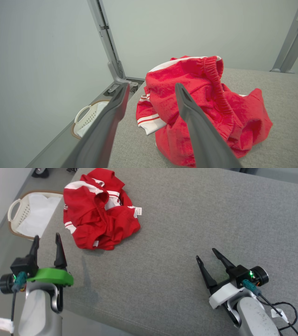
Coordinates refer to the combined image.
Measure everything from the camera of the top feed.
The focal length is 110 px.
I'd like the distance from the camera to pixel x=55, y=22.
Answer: It's about 49.1 centimeters away.
